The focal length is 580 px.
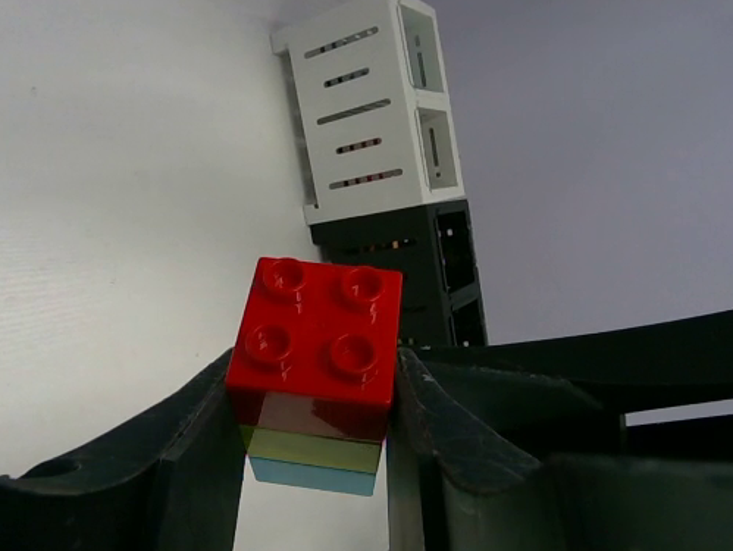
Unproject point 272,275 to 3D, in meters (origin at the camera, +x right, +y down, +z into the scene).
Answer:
(-0.020, 0.000, 0.122)

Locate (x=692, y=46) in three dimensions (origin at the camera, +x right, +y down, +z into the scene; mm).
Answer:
(345, -243, 633)

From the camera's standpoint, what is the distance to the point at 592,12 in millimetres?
674

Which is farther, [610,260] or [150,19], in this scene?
[610,260]

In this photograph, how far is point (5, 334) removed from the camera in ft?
1.021

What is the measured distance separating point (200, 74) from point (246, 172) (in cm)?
8.8

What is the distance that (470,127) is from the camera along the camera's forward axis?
0.759 m

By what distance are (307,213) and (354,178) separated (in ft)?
0.207

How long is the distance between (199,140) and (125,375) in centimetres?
19.6

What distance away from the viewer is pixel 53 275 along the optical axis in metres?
0.340

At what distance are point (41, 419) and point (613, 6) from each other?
69.4cm

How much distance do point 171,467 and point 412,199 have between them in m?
0.453

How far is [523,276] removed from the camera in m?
0.753

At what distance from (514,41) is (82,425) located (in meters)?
0.640

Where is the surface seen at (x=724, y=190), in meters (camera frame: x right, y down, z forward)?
(0.384, -0.091, 0.637)

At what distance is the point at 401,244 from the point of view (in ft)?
1.746

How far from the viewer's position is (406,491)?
90 millimetres

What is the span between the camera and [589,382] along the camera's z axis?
15.9 centimetres

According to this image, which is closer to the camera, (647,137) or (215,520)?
(215,520)

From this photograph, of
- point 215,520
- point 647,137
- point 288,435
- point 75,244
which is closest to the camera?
point 215,520

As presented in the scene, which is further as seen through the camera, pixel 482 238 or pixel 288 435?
pixel 482 238

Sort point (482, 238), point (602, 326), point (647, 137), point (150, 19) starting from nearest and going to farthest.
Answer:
point (150, 19) → point (647, 137) → point (602, 326) → point (482, 238)

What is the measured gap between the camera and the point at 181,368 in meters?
0.418
